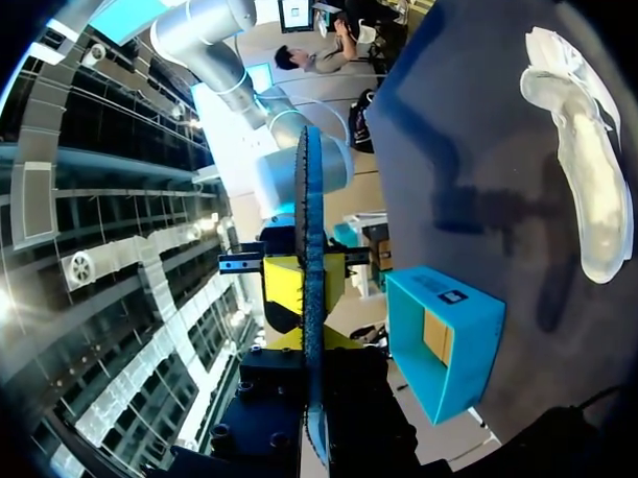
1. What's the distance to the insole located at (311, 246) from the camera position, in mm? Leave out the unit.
78
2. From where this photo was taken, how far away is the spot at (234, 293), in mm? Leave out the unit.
6225
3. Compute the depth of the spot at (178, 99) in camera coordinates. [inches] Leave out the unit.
154
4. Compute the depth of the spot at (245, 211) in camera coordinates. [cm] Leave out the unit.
228
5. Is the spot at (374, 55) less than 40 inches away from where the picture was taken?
no
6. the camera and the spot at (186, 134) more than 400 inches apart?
no
